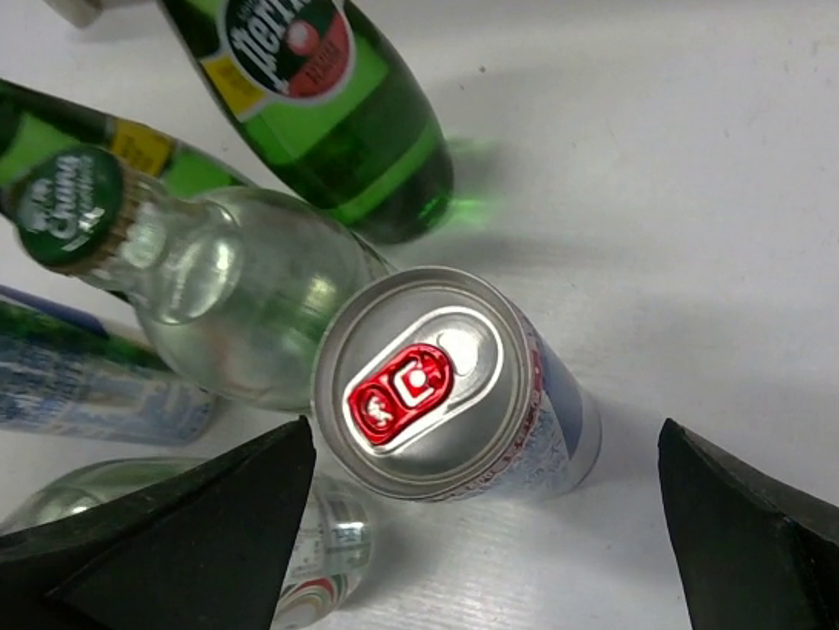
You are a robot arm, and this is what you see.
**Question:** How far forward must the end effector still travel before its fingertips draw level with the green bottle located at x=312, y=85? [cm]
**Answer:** approx. 10.9 centimeters

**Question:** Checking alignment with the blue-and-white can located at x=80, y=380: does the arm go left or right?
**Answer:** left

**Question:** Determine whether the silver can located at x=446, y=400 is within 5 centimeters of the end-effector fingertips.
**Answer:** yes

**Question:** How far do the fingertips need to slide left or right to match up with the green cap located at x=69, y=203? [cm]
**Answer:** left: 8.2 centimeters

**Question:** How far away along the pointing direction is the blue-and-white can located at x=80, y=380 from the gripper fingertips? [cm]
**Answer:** approx. 5.9 centimeters

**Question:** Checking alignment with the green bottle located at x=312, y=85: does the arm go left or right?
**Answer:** left

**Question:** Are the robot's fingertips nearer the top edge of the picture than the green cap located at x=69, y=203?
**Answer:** no

